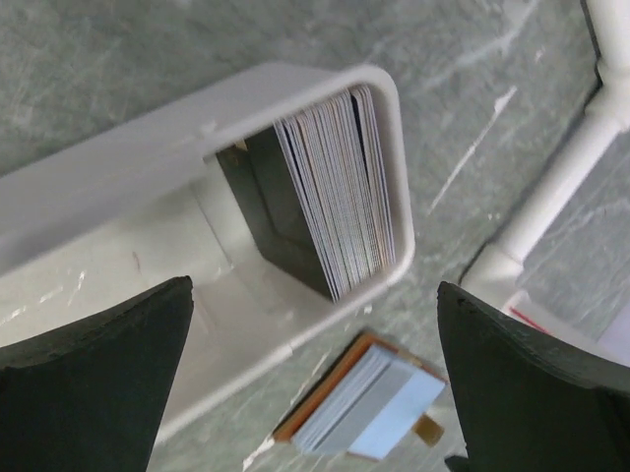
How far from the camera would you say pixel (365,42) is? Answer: 19.7 cm.
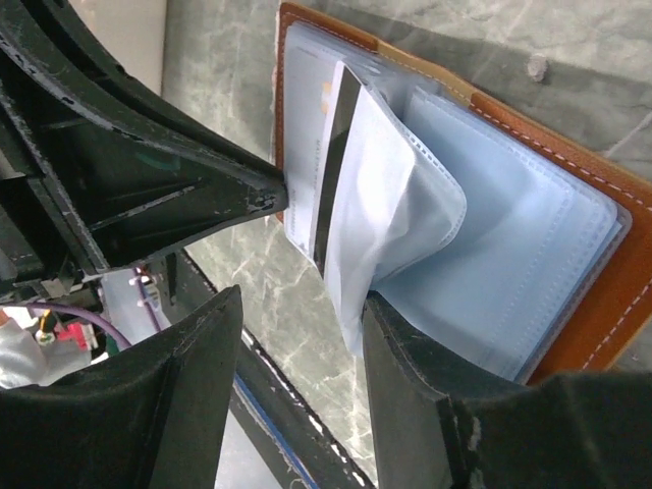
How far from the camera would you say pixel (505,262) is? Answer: 11.8 cm.
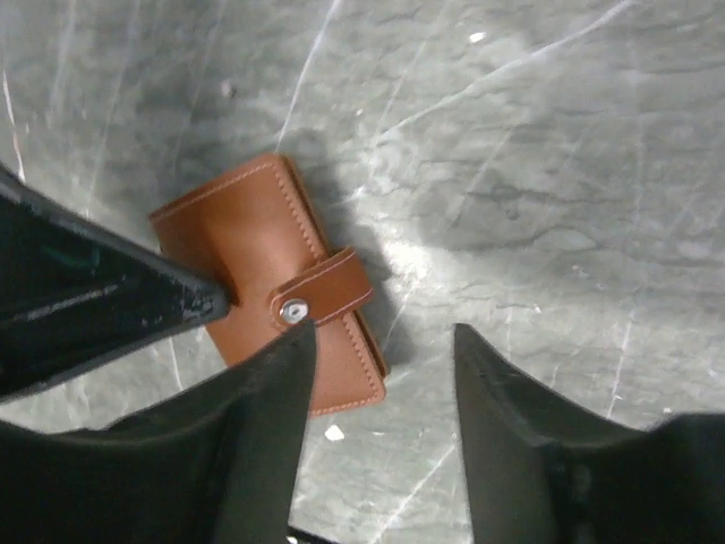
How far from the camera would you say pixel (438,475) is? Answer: 22.6 cm.
